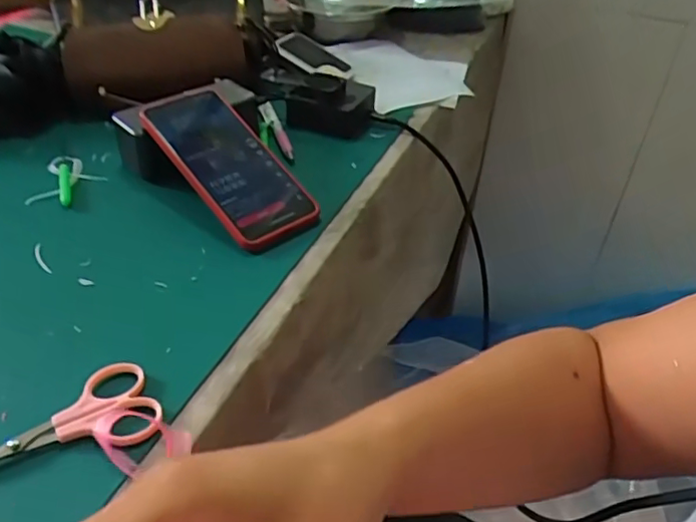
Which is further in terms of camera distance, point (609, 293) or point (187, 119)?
point (609, 293)

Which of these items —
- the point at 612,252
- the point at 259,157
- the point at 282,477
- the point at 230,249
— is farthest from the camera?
the point at 612,252

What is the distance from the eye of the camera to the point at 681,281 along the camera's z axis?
1342 mm

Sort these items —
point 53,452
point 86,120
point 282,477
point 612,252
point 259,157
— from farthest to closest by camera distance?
point 612,252
point 86,120
point 259,157
point 53,452
point 282,477

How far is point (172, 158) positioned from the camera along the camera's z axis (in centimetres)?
50.6

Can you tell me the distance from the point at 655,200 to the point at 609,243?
0.121 metres

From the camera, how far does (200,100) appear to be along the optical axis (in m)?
0.543

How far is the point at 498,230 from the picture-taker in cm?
136.5

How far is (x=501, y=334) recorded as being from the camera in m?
1.118

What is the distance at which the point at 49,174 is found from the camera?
556 millimetres

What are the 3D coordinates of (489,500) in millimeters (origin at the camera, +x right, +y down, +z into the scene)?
(74, 125, 318)

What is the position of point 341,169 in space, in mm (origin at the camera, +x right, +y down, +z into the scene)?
(-6, -87, 582)

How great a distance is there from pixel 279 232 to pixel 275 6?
0.521m

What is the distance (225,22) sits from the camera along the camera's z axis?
637 mm

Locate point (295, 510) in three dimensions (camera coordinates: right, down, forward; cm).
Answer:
(-1.7, 8.2, 20.0)

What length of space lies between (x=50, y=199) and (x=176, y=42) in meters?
0.222

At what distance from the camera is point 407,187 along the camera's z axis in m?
0.701

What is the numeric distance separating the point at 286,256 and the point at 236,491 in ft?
0.980

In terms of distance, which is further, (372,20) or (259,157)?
(372,20)

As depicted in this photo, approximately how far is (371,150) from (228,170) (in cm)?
17.1

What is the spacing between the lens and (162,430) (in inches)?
13.64

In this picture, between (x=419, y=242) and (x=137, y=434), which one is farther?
(x=419, y=242)

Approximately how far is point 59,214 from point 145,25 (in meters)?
0.233
